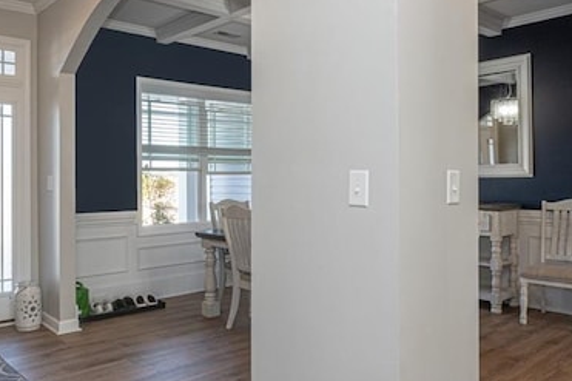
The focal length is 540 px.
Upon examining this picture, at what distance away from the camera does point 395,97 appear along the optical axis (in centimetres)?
180

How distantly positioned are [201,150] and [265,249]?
3707mm

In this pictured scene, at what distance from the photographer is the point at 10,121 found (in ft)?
14.5

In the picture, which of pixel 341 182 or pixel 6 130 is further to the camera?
pixel 6 130

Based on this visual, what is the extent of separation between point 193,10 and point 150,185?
1870mm

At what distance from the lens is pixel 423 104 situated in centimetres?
190

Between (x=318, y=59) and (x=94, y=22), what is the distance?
232 cm

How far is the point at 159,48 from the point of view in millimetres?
5388

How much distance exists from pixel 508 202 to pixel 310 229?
11.8 feet

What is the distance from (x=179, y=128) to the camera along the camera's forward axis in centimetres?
564

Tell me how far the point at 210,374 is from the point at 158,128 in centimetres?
293

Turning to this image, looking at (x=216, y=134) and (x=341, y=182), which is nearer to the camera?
(x=341, y=182)

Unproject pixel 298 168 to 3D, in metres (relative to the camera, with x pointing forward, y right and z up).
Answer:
(2.13, 0.05, 0.09)

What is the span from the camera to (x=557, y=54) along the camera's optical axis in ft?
15.6

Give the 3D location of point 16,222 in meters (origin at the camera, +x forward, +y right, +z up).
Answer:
(4.43, -2.23, -0.27)

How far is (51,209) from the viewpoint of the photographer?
4.24 meters

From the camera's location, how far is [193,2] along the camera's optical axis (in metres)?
4.30

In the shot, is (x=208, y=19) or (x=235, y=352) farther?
(x=208, y=19)

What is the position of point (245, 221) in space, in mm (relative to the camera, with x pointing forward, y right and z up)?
(4065, -304, -231)

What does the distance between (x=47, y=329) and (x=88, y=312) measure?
368mm

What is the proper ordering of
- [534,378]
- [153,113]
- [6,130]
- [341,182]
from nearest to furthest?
1. [341,182]
2. [534,378]
3. [6,130]
4. [153,113]

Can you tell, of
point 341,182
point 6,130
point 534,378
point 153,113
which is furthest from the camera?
point 153,113

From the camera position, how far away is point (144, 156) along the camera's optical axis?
5.36m
